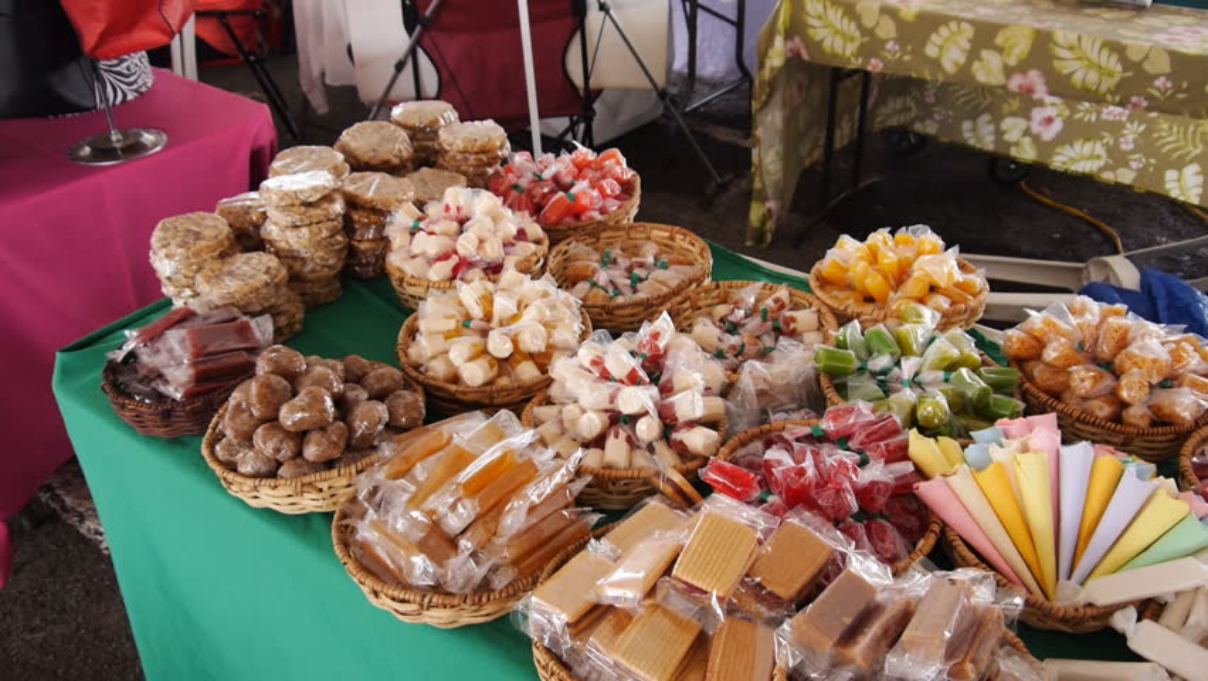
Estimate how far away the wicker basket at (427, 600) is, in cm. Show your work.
Edges: (330, 527), (543, 577)
True size ≈ 27.1 cm
Apparent size = √((543 − 330)² + (577 − 527)²) = 219 px
Focal length ≈ 810 px
Depth = focal length × true size / apparent size = 810 × 27.1 / 219 = 100.2 cm
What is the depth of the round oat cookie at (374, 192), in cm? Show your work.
Edges: (342, 185), (414, 197)
True size ≈ 15.8 cm
Apparent size = √((414 − 342)² + (197 − 185)²) = 73 px
Depth = focal length × true size / apparent size = 810 × 15.8 / 73 = 175.3 cm
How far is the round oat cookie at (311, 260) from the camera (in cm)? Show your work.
Edges: (266, 248), (347, 245)
True size ≈ 16.7 cm
Apparent size = √((347 − 266)² + (248 − 245)²) = 81 px
Depth = focal length × true size / apparent size = 810 × 16.7 / 81 = 167.0 cm
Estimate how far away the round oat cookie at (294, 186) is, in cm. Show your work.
Edges: (259, 195), (340, 182)
True size ≈ 16.2 cm
Apparent size = √((340 − 259)² + (195 − 182)²) = 82 px
Depth = focal length × true size / apparent size = 810 × 16.2 / 82 = 160.0 cm
